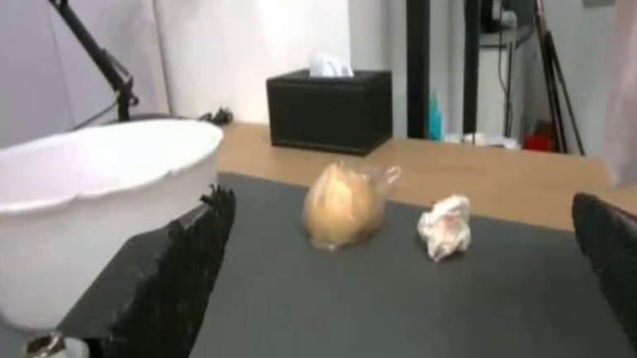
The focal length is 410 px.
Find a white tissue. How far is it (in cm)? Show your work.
Pixel: (445, 231)
Edge pixels: (422, 238), (469, 217)
Apparent size = sqrt((469 - 422)^2 + (238 - 217)^2) = 51 px
Real size ≈ 5.2 cm
Depth = focal length * real size / apparent size = 410 * 5.2 / 51 = 41.8 cm
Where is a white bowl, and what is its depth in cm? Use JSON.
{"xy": [58, 202], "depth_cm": 28.9}
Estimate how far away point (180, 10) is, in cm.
97.1
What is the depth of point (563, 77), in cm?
254.9
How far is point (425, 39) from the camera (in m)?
0.892
